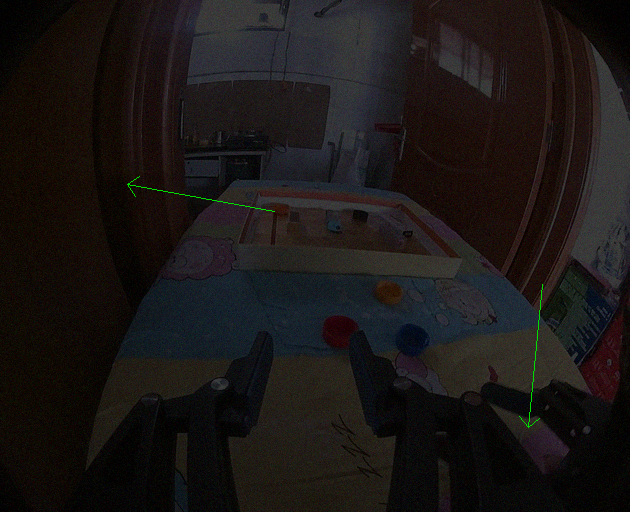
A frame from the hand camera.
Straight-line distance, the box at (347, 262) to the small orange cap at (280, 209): 19.8 cm.
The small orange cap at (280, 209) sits 41.6 cm from the camera.
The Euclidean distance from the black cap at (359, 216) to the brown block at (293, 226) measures 15.5 cm.
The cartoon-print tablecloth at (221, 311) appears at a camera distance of 20.9 cm.
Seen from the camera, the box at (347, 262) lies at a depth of 27.6 cm.
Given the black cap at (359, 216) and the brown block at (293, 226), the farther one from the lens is the black cap.
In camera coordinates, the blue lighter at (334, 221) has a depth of 37.8 cm.
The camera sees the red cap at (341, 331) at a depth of 20.3 cm.
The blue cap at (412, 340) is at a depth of 20.4 cm.
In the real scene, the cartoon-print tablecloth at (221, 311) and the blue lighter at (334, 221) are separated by 23.8 cm, point to point.
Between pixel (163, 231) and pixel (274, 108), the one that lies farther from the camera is pixel (274, 108).
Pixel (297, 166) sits 209.3 cm from the camera.
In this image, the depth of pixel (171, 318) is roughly 19.1 cm.
